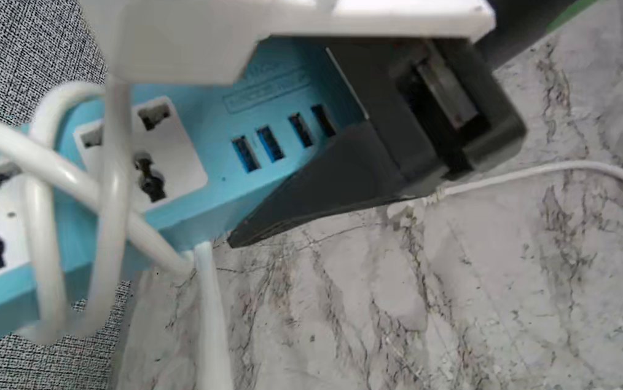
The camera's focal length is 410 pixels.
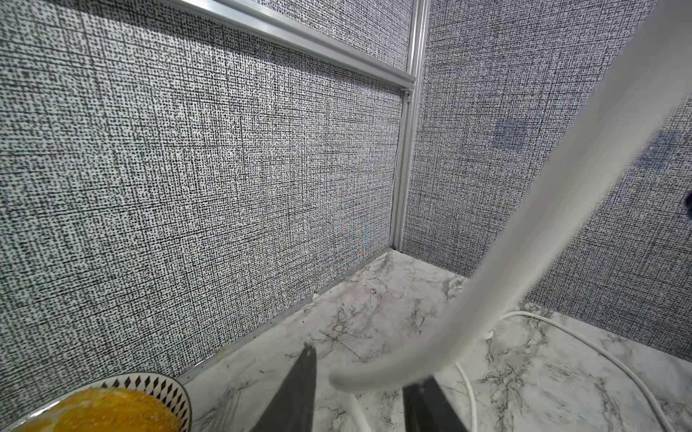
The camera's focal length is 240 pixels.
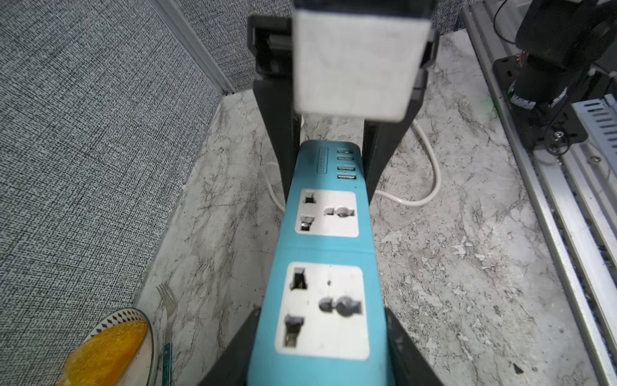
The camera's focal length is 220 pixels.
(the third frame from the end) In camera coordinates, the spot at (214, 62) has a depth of 77 mm.
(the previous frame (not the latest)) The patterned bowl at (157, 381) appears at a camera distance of 308 mm.
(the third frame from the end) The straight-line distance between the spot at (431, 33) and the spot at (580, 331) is 351 mm.
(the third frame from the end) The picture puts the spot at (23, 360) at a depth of 439 mm.
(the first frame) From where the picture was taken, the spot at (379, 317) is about 427 mm away.
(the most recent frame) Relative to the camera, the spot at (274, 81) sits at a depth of 112 mm.
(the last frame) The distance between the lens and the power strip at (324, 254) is 95 mm.
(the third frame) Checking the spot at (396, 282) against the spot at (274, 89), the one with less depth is the spot at (274, 89).
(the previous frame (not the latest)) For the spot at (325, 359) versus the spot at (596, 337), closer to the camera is the spot at (325, 359).
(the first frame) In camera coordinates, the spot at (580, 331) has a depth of 373 mm.
